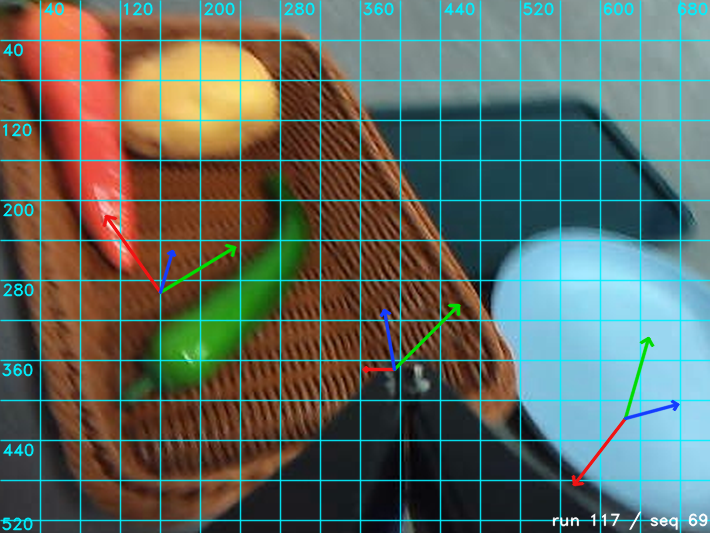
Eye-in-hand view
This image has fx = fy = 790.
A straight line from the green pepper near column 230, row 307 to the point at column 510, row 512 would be 29.7 cm long.
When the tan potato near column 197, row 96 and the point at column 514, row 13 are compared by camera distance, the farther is the point at column 514, row 13.
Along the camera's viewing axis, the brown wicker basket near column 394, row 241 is 42.1 cm out.
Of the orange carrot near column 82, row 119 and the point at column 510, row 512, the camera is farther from the orange carrot near column 82, row 119.
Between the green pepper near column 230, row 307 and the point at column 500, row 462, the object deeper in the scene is the green pepper near column 230, row 307.
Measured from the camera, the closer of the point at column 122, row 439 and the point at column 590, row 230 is the point at column 122, row 439.
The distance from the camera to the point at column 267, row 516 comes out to 8.4 cm.
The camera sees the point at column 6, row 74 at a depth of 39.4 cm.
